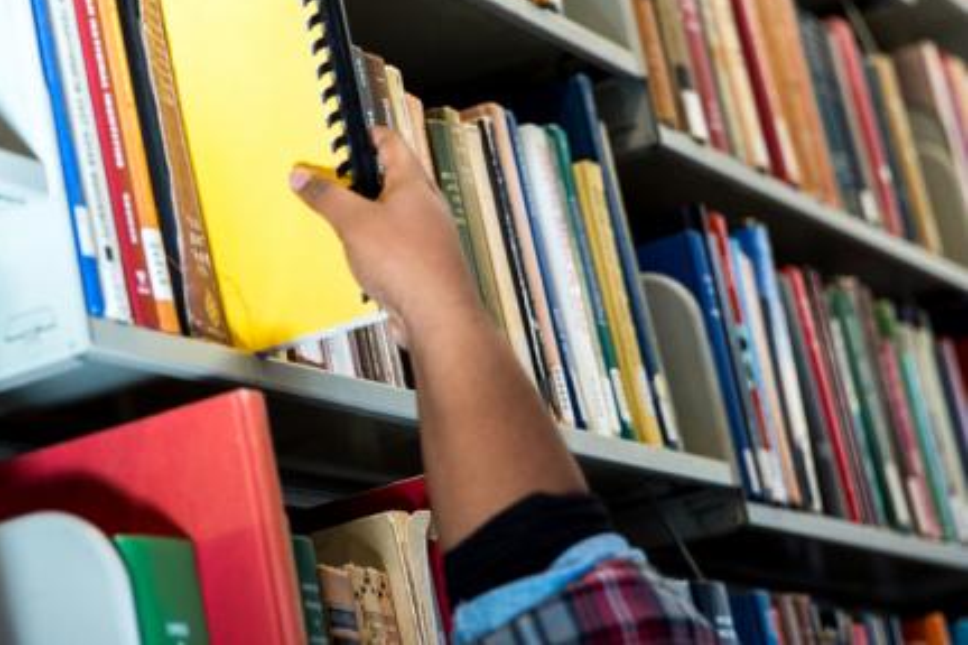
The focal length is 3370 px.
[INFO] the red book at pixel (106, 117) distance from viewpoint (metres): 2.0
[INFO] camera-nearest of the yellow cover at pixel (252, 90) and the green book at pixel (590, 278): yellow cover
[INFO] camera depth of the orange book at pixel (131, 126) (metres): 2.0
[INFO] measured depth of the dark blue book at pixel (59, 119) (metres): 1.9
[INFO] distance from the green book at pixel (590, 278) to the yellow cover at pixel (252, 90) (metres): 0.6
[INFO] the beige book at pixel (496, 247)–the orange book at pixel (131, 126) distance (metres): 0.5
